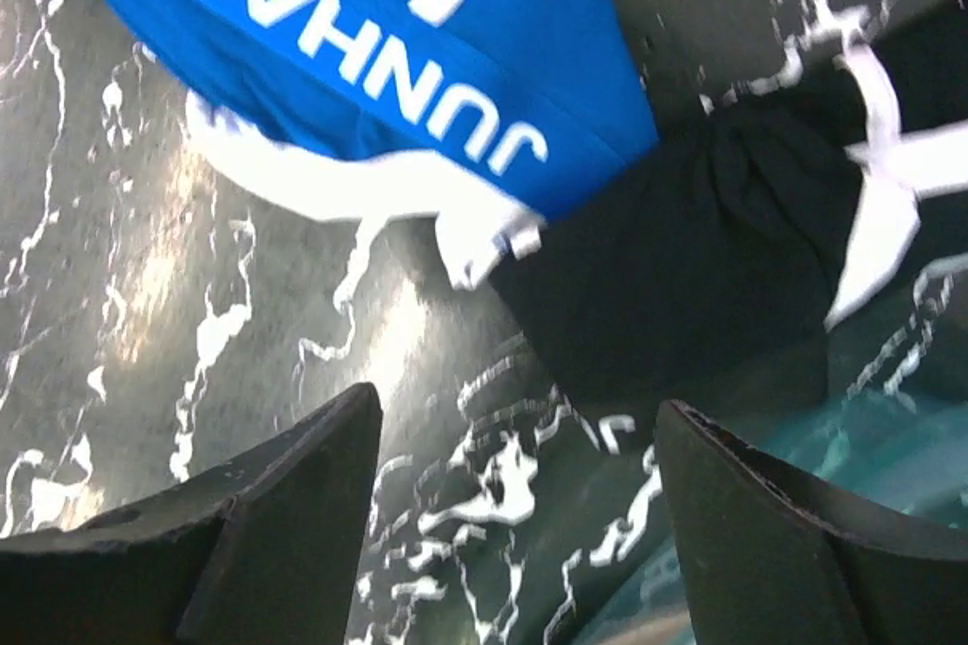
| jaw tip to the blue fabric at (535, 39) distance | 4.0 in |
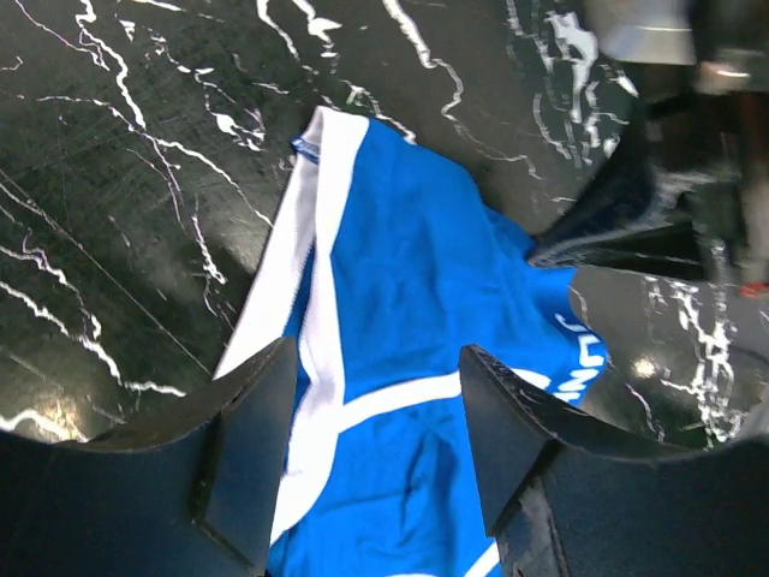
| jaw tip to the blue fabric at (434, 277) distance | 2.8 in |
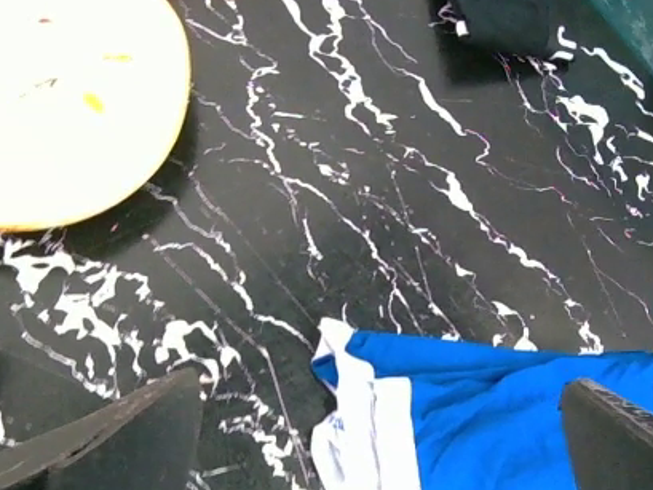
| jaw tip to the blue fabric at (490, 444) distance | 6.8 in |
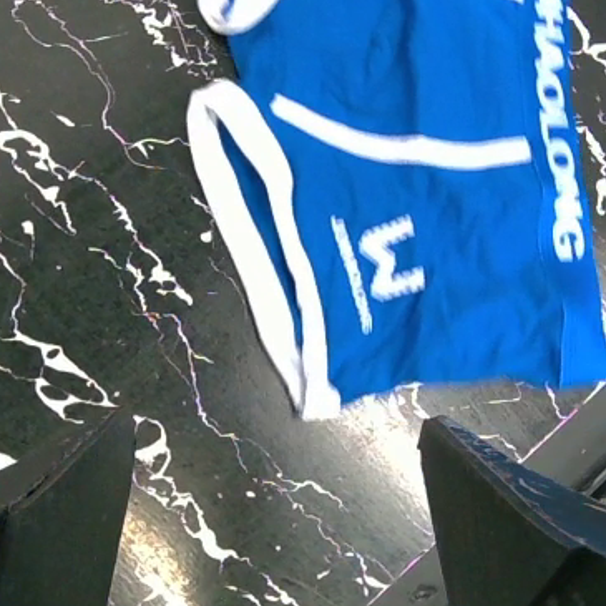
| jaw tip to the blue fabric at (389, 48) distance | 10.6 in |
